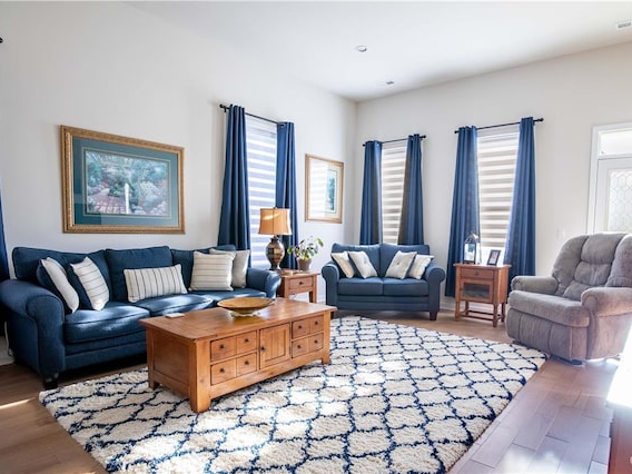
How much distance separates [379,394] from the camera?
2.67 metres

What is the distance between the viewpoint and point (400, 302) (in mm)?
4834

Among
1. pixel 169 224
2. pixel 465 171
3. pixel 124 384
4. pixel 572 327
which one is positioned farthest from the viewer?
pixel 465 171

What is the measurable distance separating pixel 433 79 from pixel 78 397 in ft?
17.7

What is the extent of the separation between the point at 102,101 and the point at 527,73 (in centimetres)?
487

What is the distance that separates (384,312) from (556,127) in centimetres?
310

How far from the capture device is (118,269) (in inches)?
139

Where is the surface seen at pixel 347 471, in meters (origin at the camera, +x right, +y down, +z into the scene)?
(0.14, 1.07, 1.82)

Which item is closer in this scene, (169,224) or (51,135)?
(51,135)

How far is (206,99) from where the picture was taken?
4552 millimetres

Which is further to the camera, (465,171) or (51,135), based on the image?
(465,171)

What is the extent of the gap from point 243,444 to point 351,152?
5.25m

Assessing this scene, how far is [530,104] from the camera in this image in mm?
4996

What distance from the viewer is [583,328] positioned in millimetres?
3321

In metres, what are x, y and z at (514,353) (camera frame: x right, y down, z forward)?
(1.80, 1.05, 3.63)

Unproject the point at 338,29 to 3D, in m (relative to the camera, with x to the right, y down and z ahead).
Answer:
(0.24, -2.16, 4.16)

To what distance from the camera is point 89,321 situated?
9.29 feet

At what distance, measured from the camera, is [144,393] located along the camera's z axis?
2634mm

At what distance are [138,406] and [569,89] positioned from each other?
5427 mm

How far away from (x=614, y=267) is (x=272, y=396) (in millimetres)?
3216

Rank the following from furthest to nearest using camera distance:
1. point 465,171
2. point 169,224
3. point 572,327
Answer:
point 465,171
point 169,224
point 572,327

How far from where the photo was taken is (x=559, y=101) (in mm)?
4794

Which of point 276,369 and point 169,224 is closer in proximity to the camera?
point 276,369
